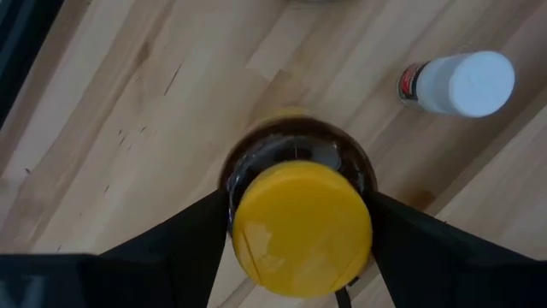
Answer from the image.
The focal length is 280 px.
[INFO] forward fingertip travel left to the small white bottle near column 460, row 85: 5cm
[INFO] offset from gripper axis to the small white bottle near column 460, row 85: 8cm to the right / 4cm up
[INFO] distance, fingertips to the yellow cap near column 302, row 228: 3cm
